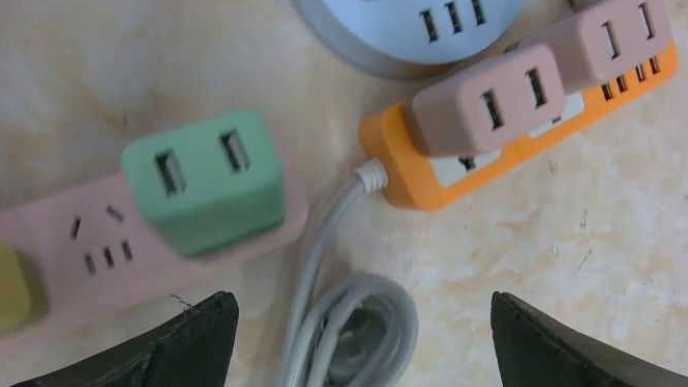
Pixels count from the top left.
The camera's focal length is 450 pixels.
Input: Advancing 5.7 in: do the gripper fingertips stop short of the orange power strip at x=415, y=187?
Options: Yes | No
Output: No
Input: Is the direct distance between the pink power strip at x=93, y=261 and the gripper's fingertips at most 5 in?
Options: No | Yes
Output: Yes
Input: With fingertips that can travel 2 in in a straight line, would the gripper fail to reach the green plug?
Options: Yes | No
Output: Yes
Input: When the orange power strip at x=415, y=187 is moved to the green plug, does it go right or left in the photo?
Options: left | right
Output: left
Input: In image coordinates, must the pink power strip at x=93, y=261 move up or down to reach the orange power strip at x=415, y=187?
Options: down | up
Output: up
